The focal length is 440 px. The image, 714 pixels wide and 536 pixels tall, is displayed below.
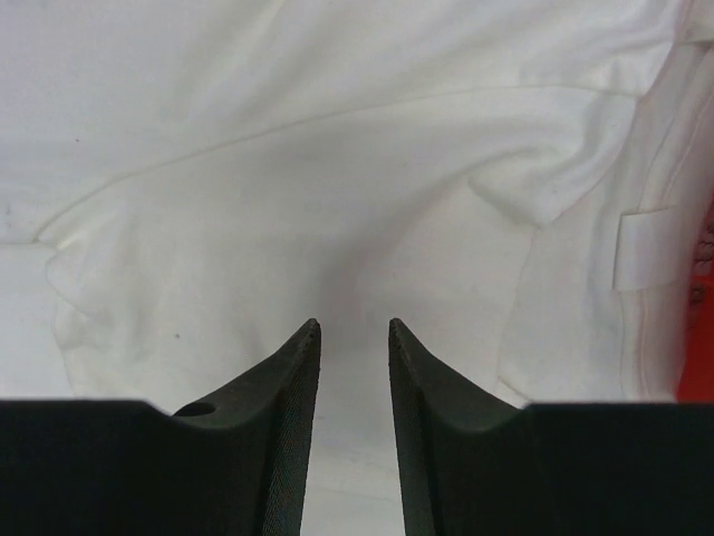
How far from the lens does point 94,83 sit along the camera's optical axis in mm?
167

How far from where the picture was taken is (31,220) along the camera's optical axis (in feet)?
0.588

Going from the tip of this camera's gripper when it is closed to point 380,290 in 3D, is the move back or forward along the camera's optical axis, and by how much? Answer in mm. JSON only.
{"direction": "forward", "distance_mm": 34}

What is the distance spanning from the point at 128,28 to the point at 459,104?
5.01 inches

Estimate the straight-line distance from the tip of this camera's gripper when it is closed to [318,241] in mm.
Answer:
46

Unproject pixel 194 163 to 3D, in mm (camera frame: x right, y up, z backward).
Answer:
(-64, 43, -173)

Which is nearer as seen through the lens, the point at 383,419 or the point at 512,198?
the point at 512,198

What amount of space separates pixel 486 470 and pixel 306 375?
0.064 m

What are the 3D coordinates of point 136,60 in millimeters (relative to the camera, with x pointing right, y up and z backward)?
(-84, 80, -165)

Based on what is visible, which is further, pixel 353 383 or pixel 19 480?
pixel 353 383

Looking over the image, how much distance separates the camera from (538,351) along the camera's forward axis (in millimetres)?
188

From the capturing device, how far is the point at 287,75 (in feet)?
0.541

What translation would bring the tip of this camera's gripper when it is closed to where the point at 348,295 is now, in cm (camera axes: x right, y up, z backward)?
(-0.2, 1.0, -3.5)

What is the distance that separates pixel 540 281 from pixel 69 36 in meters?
0.207

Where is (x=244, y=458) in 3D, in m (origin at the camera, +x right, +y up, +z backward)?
(-0.014, -0.023, -0.054)

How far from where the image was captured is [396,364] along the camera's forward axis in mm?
109

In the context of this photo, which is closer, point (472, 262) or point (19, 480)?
point (19, 480)

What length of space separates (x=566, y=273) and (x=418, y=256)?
61mm

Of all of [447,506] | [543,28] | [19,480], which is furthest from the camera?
[543,28]

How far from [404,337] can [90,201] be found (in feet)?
0.464

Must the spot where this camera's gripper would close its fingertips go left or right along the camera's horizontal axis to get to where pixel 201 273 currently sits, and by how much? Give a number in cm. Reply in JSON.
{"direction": "left", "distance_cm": 6.4}

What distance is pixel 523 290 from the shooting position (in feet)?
0.596

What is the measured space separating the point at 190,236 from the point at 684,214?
19.9 centimetres

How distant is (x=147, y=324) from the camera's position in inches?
7.43

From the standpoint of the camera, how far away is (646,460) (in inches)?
1.22

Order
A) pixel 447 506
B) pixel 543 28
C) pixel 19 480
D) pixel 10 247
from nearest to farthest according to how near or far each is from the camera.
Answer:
pixel 19 480, pixel 447 506, pixel 543 28, pixel 10 247

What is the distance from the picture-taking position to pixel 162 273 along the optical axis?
0.600 ft
